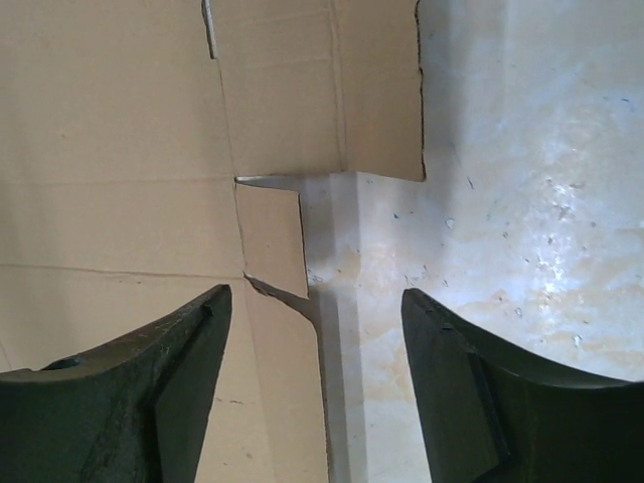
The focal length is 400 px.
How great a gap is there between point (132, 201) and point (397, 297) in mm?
171

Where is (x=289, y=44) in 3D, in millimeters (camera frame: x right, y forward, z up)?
(-15, 186, 95)

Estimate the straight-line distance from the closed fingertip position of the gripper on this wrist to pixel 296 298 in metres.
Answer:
0.08

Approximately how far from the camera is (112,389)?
2.51 inches

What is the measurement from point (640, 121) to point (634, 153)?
13 mm

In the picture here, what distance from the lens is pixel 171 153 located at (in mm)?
225

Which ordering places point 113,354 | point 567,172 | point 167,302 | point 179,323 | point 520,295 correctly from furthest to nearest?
1. point 167,302
2. point 520,295
3. point 567,172
4. point 179,323
5. point 113,354

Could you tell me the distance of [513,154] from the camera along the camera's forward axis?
17.3 cm

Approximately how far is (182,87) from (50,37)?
0.293 ft

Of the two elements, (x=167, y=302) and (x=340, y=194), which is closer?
(x=340, y=194)

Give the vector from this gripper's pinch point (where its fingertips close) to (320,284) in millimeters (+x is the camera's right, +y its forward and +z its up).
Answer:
(3, 75, -2)

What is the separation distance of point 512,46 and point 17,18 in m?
0.27

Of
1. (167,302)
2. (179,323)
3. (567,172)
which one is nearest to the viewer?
(179,323)

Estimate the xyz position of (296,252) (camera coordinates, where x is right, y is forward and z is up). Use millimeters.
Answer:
(-12, 192, -4)

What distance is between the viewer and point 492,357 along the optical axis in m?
0.08

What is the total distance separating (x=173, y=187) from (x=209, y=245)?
0.04m

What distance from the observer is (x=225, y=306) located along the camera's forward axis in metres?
0.14

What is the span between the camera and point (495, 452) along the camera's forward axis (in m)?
0.07

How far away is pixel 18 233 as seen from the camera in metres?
0.29

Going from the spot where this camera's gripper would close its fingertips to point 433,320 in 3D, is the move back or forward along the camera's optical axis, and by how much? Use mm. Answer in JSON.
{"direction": "back", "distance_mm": 39}

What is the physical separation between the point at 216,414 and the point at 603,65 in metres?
0.30

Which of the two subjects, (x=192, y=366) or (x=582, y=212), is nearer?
(x=192, y=366)

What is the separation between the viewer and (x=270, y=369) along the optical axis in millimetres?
256

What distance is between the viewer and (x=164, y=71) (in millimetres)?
209

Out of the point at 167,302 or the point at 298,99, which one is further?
the point at 167,302

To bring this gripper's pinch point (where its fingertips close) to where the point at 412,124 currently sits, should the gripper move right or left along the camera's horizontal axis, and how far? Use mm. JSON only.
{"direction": "right", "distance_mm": 36}

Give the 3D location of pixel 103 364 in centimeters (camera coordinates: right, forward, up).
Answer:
(-4.1, 7.3, -2.2)
